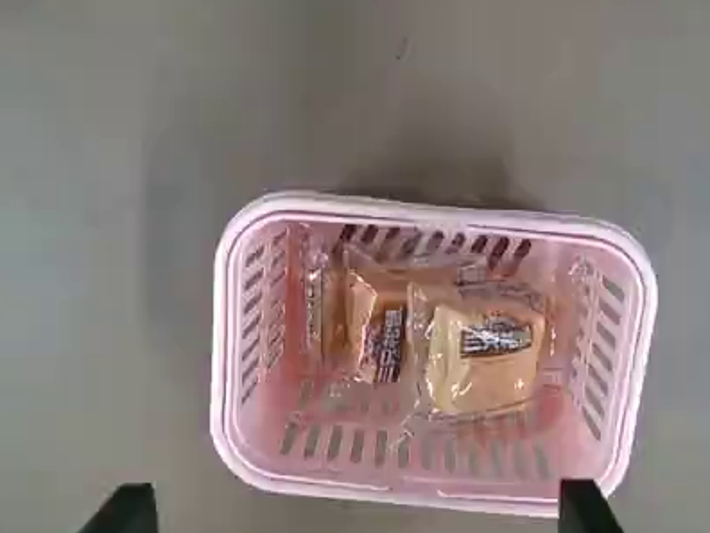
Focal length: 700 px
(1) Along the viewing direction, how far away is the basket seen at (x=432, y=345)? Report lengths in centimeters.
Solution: 47.8 cm
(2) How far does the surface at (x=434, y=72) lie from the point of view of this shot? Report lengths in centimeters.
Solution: 53.9 cm
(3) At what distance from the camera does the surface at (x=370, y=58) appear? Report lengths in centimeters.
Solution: 54.2 cm
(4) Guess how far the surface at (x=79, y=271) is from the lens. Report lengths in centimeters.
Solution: 61.1 cm
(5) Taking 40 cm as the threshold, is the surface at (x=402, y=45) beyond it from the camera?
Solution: yes
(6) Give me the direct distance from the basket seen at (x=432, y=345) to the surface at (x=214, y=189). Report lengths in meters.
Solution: 0.231 m
